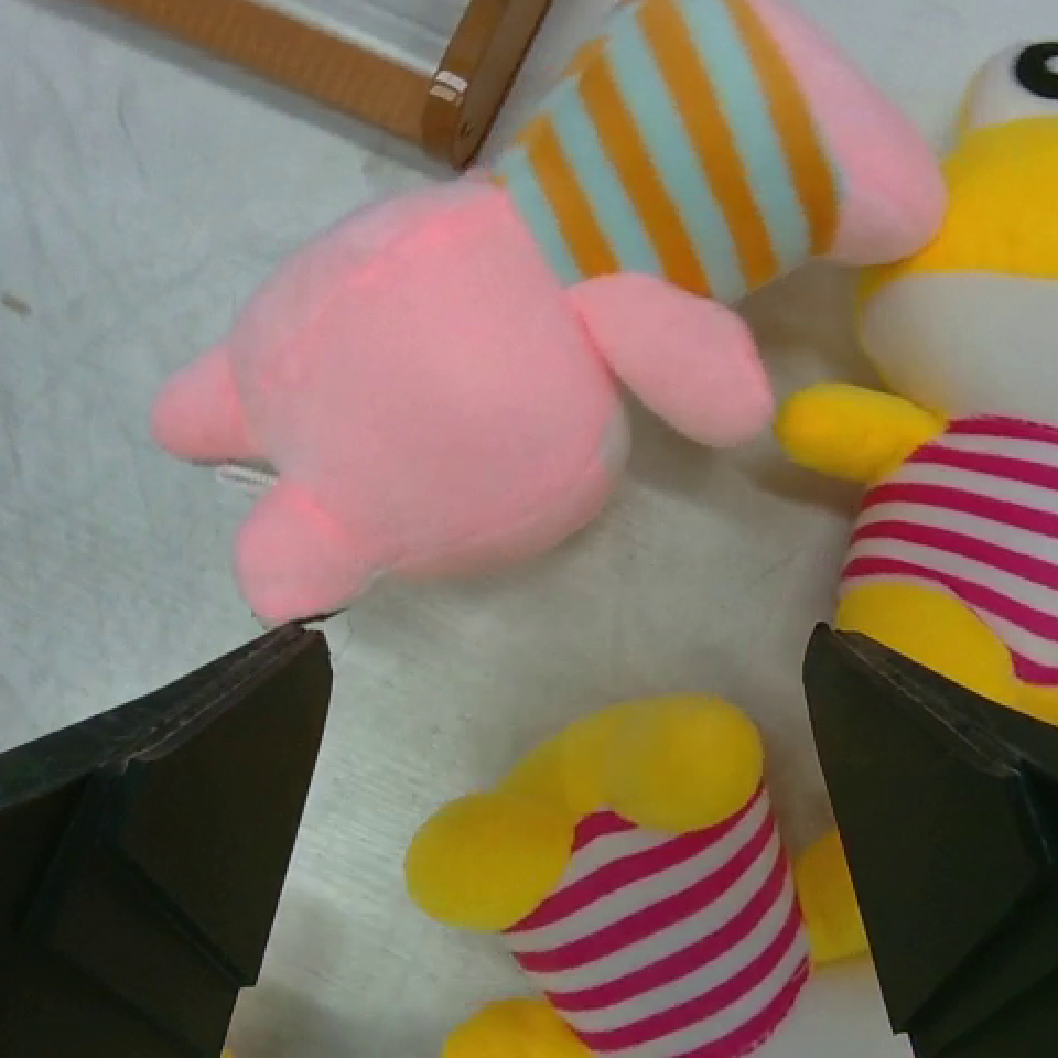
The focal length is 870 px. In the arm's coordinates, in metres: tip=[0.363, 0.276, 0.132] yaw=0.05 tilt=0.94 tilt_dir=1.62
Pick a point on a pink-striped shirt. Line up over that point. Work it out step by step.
Pink-striped shirt: at (1015, 516)
Spot straight below the gripper: (552, 613)
Gap right in the picture ≈ 0.116 m
Gap up in the picture ≈ 0.026 m
Picture right, in the arm's axes = (cos(yaw), sin(yaw)) = (cos(0.05), sin(0.05)) = (0.999, 0.050)
Picture up, in the arm's axes = (-sin(yaw), cos(yaw)) = (-0.050, 0.999)
Move = gap right * picture right + gap up * picture up = 0.116 * (0.999, 0.050) + 0.026 * (-0.050, 0.999) = (0.115, 0.032) m
Goal = tip + move = (0.363, 0.276) + (0.115, 0.032) = (0.478, 0.308) m
Distance to move = sqrt(0.115^2 + 0.032^2) = 0.119 m
Already lined up (within 0.02 m)? 0.119 >= 0.02, so no
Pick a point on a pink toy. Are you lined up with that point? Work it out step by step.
Pink toy: at (426, 369)
Spot straight below the gripper: (552, 613)
Gap right in the picture ≈ -0.029 m
Gap up in the picture ≈ 0.058 m
Picture right, in the arm's axes = (cos(yaw), sin(yaw)) = (cos(0.05), sin(0.05)) = (0.999, 0.050)
Picture up, in the arm's axes = (-sin(yaw), cos(yaw)) = (-0.050, 0.999)
Move = gap right * picture right + gap up * picture up = -0.029 * (0.999, 0.050) + 0.058 * (-0.050, 0.999) = (-0.032, 0.056) m
Goal = tip + move = (0.363, 0.276) + (-0.032, 0.056) = (0.331, 0.332) m
Distance to move = sqrt((-0.032)^2 + 0.056^2) = 0.064 m
Lined up (within 0.02 m)? 0.064 >= 0.02, so no
